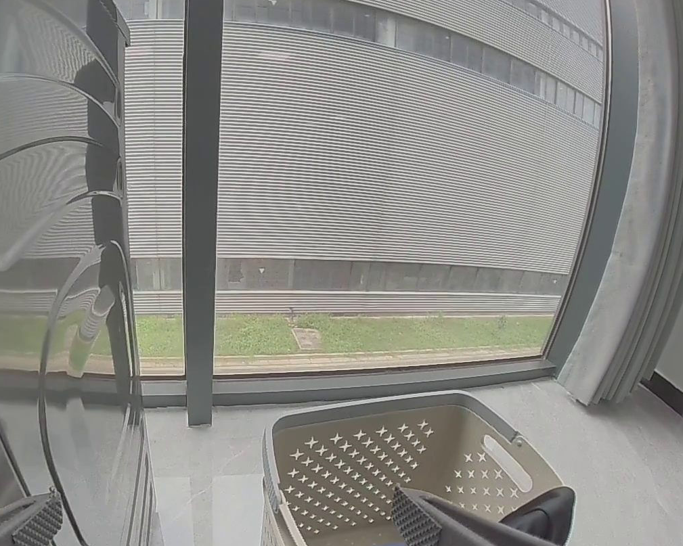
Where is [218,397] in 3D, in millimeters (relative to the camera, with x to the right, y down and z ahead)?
(-329, 349, 901)

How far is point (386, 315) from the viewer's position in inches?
44.47

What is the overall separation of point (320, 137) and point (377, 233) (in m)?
0.31

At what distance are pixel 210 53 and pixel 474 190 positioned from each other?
2.759ft

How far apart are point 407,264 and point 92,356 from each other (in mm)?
958

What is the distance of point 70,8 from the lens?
16.2 centimetres

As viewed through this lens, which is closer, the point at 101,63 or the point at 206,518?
the point at 101,63

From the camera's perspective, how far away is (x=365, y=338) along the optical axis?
1.13m

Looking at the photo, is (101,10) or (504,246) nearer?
(101,10)

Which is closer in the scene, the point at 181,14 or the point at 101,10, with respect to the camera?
the point at 101,10

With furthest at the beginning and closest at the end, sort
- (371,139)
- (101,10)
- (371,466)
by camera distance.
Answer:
(371,139) → (371,466) → (101,10)

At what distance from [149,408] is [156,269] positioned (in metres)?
0.40

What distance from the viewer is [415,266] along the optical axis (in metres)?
1.11

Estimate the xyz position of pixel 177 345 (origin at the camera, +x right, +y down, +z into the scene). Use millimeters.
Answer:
(-427, 191, 850)

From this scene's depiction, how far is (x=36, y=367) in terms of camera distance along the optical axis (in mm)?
131

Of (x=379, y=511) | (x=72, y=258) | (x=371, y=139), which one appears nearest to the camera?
(x=72, y=258)

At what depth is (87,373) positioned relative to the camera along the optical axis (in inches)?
8.50

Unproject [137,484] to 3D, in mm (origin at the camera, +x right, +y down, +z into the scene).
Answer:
(-270, 300, 378)

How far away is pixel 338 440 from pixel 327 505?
0.541ft

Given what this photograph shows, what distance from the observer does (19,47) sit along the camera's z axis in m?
0.11

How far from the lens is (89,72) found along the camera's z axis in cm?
21.8

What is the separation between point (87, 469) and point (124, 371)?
17.4 centimetres

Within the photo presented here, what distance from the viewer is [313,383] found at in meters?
1.04
